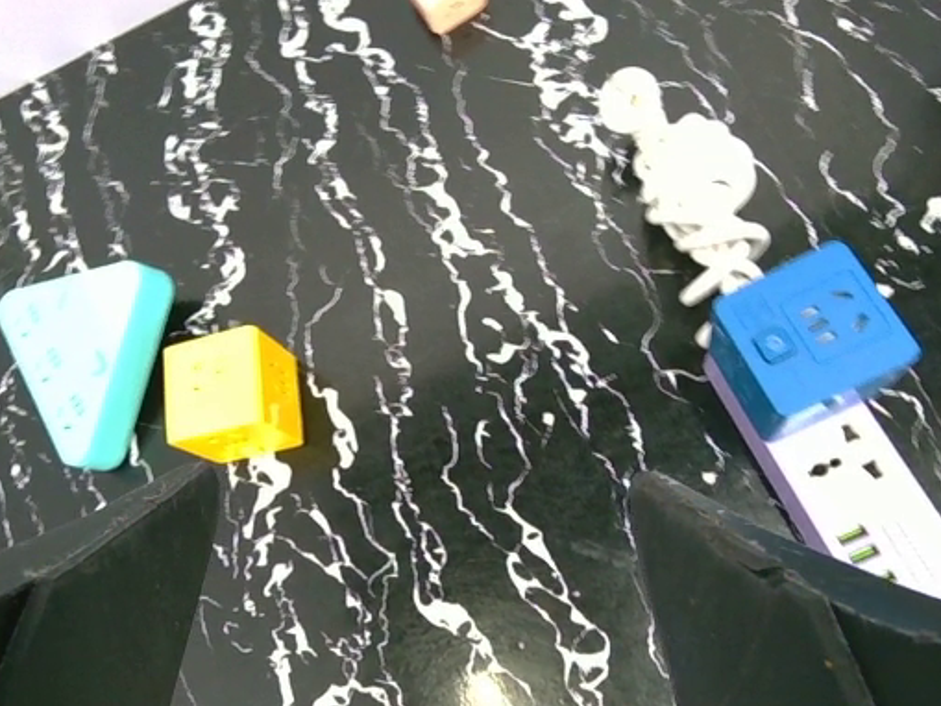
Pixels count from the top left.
Quick check: width of the yellow socket cube at (232, 381)? In mm, please. Just the number.
=> 77
Compute the depth of the white plug at (856, 503) in camera coordinates. In mm, please. Just the number.
=> 326
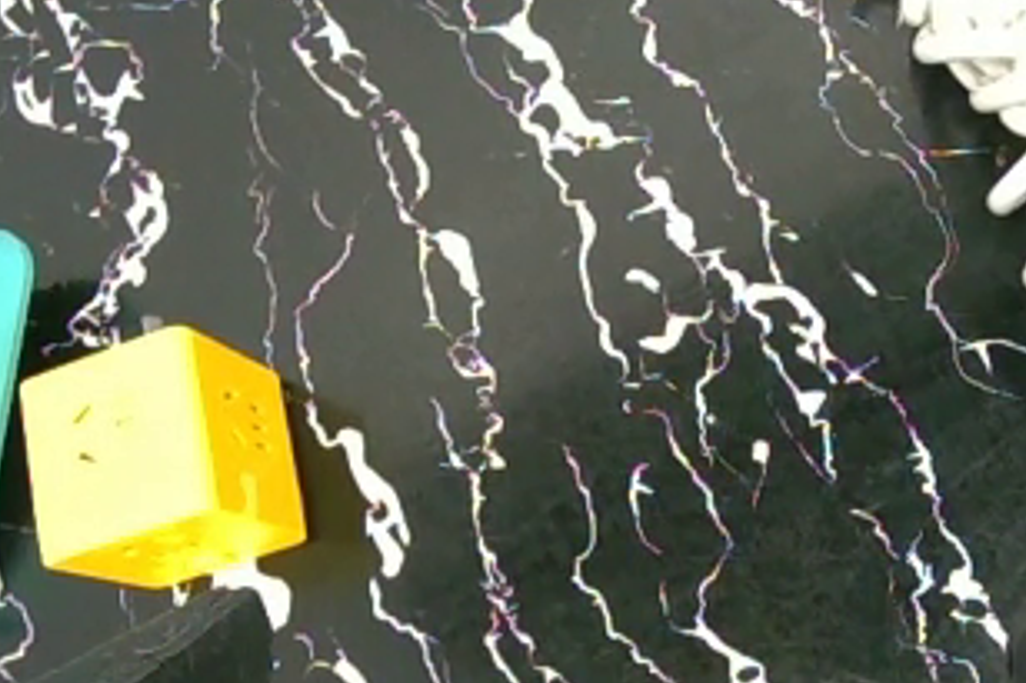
Compute the depth of the yellow socket cube at (154, 438) in camera coordinates. In mm, please. Just the number.
=> 375
